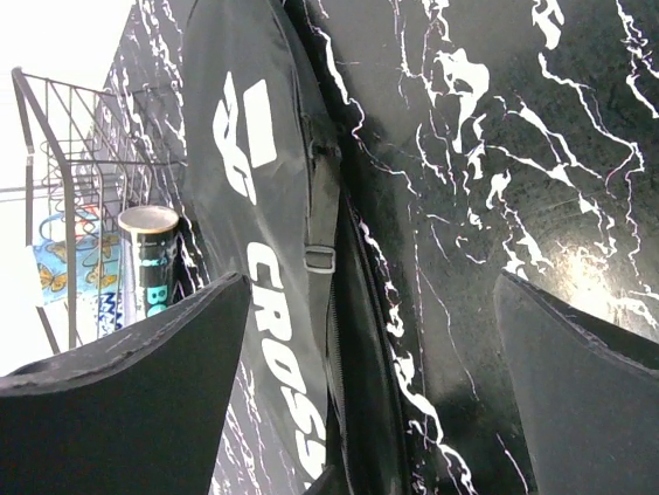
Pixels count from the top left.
Input: Quick check: if the gripper pushes 3 in straight ahead, do the fingertips stop short of the bag at (x=271, y=214)?
a: Yes
b: No
Output: a
Input: Which sideways direction is away from the white logo at (x=263, y=155) for the gripper, left or right?
a: right
b: left
Output: a
Input: Relative to the bag at (x=271, y=214), is the gripper on the right or the left in this photo?
a: right
b: left
Output: a
